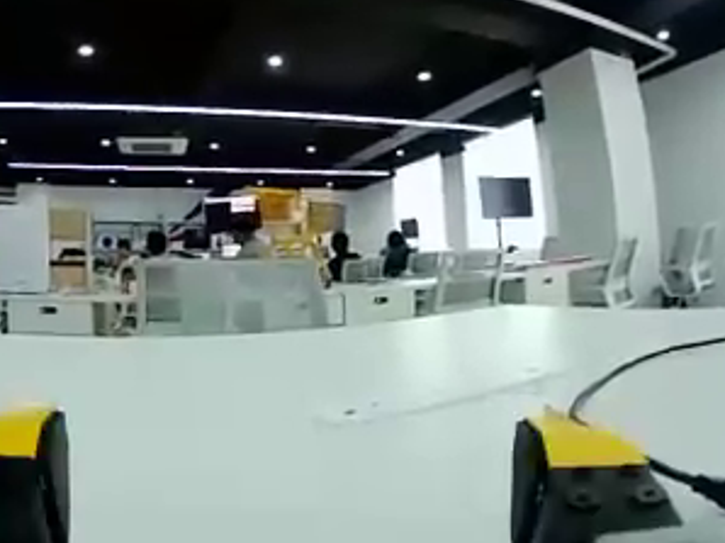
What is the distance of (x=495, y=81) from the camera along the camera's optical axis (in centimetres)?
516.9

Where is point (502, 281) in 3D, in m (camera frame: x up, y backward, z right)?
(-0.082, -3.125, 0.872)

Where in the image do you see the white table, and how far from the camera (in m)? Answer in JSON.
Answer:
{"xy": [266, 512], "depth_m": 0.275}

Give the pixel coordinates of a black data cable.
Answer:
(672, 349)

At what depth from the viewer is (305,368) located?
26.42 inches

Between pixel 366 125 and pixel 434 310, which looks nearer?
pixel 434 310

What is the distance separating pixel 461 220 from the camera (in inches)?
237.44

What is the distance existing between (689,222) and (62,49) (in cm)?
635.5

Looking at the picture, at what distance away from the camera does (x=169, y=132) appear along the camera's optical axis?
5.05 metres

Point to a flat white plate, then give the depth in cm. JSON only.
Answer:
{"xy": [436, 400], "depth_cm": 50.3}

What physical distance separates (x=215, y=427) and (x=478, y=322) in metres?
0.70

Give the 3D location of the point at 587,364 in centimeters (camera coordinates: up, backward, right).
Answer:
(-12.0, -57.6, 27.3)

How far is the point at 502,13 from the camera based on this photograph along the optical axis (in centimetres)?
372.9

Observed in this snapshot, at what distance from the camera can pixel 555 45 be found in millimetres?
4318

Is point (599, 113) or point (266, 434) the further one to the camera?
point (599, 113)

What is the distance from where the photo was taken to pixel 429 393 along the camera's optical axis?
0.53 meters

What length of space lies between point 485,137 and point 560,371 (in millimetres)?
6205

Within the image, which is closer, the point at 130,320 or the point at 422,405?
the point at 422,405

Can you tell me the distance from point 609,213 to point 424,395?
3.96m

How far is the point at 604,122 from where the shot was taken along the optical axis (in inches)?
152.39
